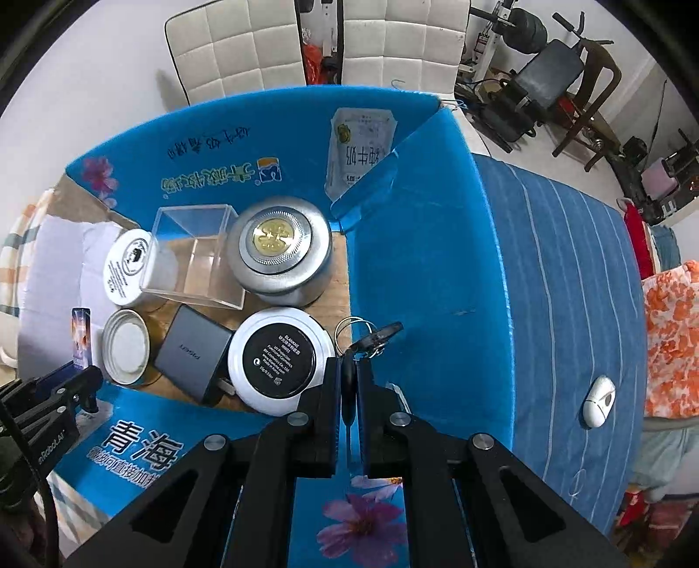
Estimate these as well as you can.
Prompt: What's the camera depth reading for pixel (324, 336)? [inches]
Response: That's 6.8 inches.

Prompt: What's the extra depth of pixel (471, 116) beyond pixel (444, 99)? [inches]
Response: About 20.9 inches.

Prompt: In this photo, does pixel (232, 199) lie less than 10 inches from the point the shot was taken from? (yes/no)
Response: Yes

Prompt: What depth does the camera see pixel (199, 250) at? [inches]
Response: The depth is 8.4 inches.

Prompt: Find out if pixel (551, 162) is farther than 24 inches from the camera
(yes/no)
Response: Yes

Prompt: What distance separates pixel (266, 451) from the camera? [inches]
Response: Close to 2.4 inches.

